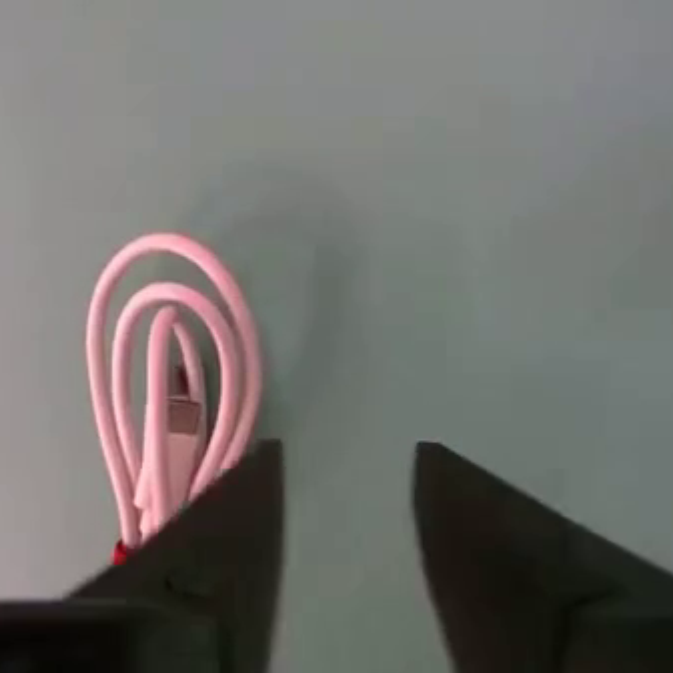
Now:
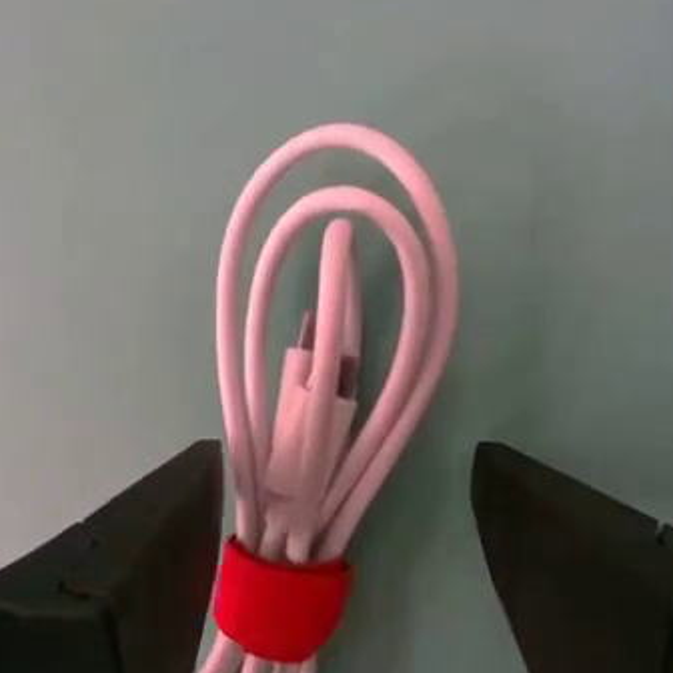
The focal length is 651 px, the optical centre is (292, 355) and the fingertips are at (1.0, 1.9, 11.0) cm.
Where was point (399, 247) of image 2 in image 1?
[211, 326]
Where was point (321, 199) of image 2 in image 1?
[152, 293]
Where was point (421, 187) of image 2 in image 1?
[225, 281]
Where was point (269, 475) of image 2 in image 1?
[137, 497]
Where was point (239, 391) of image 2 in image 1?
[111, 438]
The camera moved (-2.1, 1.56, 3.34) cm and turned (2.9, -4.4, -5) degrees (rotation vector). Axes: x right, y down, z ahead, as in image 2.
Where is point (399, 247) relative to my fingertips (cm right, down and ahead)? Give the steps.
In image 1: (211, 326)
Lens distortion: small
Without the rotation = (211, 326) rotated by (-2.9, 4.4, 5) degrees = (263, 354)
Shift in x = 263 − 399 = -136 px
Pixels from centre = 263 − 292 = -29 px
Depth = (focal length × move right − pixels from centre × move ahead) / shift = (651 × (-2.1) − (-29) × 3.34) / (-136) = (-1367.1 − (-96.86)) / (-136) = -1270.24 / (-136) = 9.3 cm
Right of the camera = (x − centre x) × depth / focal length = (399 − 292) × 9.3 / 651 = 1.5 cm
Down from the camera = (y − centre y) × depth / focal length = (247 − 355) × 9.3 / 651 = -1.5 cm
Offset = (right, down, depth) − fingertips = (1.5, -1.5, 9.3) − (1.0, 1.9, 11.0) = (0.5, -3.4, -1.7) cm
Between the fingers? no
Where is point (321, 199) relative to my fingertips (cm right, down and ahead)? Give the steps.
In image 1: (152, 293)
Lens distortion: small
Without the rotation = (152, 293) rotated by (-2.9, 4.4, 5) degrees = (208, 317)
Shift in y = 317 − 199 = 118 px
Pixels from centre = 317 − 355 = -38 px
Depth = (focal length × move down − pixels from centre × move ahead) / shift = (651 × 1.56 − (-38) × 3.34) / 118 = (1015.56 − (-126.92)) / 118 = 1142.48 / 118 = 9.7 cm
Right of the camera = (x − centre x) × depth / focal length = (321 − 292) × 9.7 / 651 = 0.4 cm
Down from the camera = (y − centre y) × depth / focal length = (199 − 355) × 9.7 / 651 = -2.3 cm
Offset = (right, down, depth) − fingertips = (0.4, -2.3, 9.7) − (1.0, 1.9, 11.0) = (-0.6, -4.2, -1.3) cm
Between the fingers? no
